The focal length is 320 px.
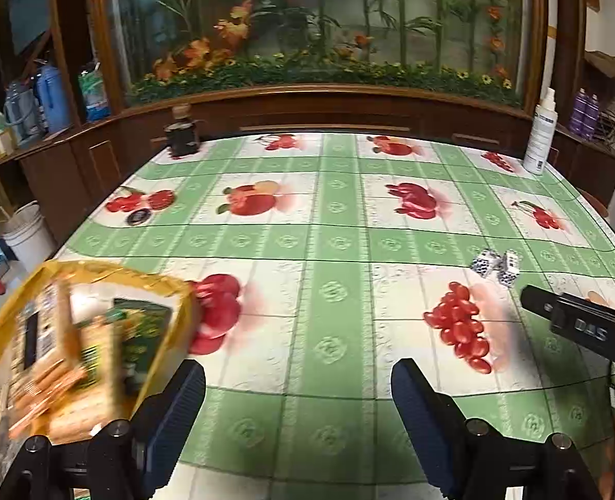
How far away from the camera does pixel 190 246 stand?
1.050 feet

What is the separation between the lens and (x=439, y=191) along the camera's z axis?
0.405 metres

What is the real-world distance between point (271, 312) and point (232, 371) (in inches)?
2.33

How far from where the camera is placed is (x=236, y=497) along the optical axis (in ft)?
0.452

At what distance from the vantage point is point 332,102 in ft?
3.631

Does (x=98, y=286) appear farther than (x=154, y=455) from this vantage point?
Yes

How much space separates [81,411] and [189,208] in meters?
0.296

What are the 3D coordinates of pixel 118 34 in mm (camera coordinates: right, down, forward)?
(-792, -957, 949)

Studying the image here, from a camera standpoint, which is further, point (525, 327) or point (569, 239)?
point (569, 239)

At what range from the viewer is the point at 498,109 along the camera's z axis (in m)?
1.032

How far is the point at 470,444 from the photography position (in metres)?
0.063

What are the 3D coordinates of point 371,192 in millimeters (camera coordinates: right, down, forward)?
(82, -75, 399)

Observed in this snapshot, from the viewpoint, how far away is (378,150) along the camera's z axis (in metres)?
0.512

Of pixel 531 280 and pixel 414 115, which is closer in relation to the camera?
pixel 531 280

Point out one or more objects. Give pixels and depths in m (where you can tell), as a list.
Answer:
- green-and-white fruit-print cloth (339, 241): 0.319 m
- dark jar (182, 135): 0.514 m
- yellow tray (2, 330)

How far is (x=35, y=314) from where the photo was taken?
15.9 centimetres

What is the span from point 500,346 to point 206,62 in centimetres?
130.0

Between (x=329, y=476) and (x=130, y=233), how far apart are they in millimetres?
341
